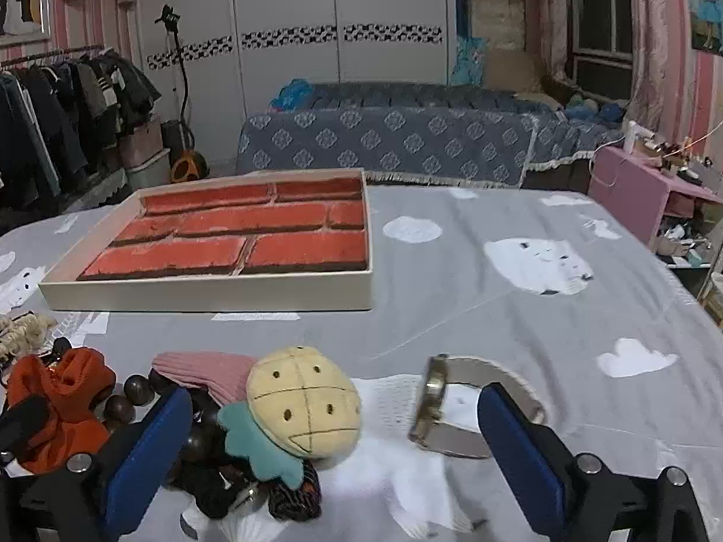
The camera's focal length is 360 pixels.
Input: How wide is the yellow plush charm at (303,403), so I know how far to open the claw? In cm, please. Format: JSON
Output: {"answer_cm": 6.2}
